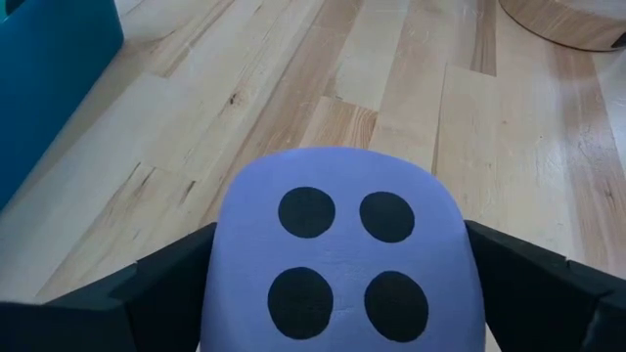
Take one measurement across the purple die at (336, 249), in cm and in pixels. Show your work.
True span ≈ 7.4 cm
Endpoints: (212, 249), (470, 249)
Span in pixels = 470 - 212 = 258 px
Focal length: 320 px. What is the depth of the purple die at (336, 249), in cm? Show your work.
Depth = focal length · true span / span in pixels = 320 · 7.4 / 258 = 9.2 cm
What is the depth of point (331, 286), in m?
0.08
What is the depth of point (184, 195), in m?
0.18
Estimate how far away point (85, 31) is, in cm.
20.2
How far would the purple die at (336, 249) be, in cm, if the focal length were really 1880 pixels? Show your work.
Depth = focal length · true span / span in pixels = 1880 · 7.4 / 258 = 53.9 cm
